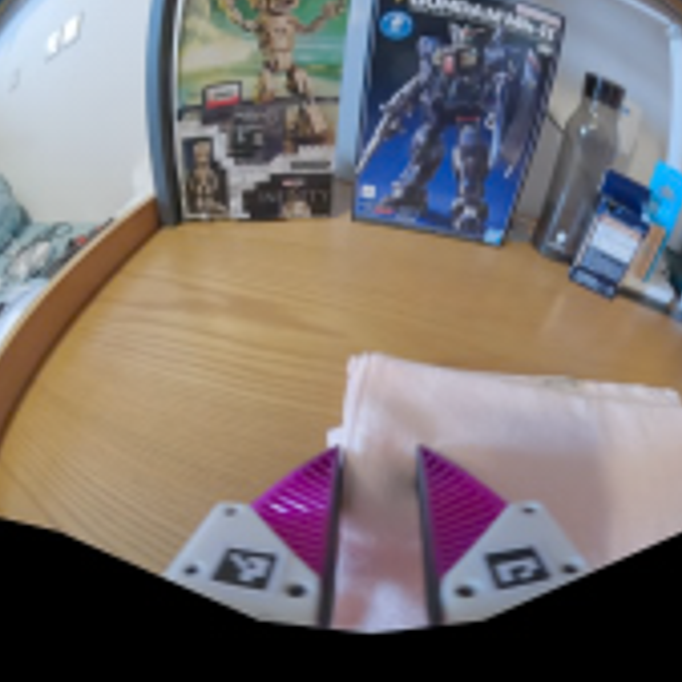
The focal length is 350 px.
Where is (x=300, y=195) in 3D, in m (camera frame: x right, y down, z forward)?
(-0.051, -0.171, 0.394)

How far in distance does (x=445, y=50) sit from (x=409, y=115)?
0.274 ft

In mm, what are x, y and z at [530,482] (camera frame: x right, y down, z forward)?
(116, 92, 186)

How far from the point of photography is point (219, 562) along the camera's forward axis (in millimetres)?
77

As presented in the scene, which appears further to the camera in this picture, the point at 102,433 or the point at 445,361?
the point at 445,361

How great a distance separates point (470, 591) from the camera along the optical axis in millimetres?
65

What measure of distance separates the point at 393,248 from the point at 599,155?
0.283 m

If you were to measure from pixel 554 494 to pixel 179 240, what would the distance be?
0.438 meters

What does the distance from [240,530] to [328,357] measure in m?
0.180

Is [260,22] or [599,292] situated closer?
[260,22]

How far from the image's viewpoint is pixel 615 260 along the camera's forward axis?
0.308 meters

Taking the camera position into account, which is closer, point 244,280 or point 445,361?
point 445,361

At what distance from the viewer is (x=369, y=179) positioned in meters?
0.371

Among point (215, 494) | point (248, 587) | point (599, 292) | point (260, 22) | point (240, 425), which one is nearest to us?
point (248, 587)

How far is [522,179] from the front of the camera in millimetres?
327

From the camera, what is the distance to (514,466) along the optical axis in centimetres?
19.5

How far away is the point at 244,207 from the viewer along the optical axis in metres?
0.396

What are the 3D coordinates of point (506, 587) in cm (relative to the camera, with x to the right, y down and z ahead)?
(3.8, 6.2, 6.3)

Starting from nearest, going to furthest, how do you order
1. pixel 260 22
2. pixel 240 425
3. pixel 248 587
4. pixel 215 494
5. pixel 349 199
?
pixel 248 587
pixel 215 494
pixel 240 425
pixel 260 22
pixel 349 199

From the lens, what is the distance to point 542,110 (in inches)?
10.24

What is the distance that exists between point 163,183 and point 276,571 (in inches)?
16.80

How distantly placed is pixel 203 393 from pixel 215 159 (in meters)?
0.276

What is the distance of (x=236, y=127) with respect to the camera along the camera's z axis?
1.084ft
